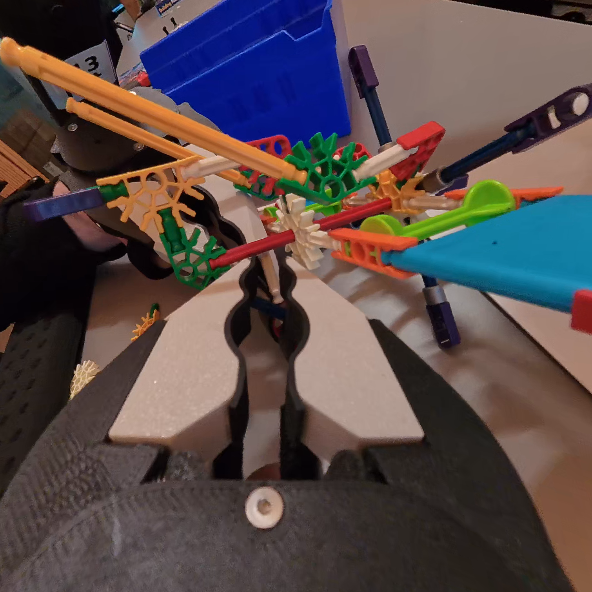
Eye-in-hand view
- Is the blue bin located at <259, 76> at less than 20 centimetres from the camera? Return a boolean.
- false
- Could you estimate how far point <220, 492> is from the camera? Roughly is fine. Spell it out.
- five centimetres
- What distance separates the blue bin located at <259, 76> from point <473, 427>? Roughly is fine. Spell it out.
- twenty-nine centimetres
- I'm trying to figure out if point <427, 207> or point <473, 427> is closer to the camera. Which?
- point <473, 427>
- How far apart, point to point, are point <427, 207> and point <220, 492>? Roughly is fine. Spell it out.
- thirteen centimetres
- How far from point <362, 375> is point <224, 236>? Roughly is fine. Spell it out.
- thirteen centimetres
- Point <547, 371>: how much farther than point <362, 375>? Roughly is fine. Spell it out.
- seven centimetres
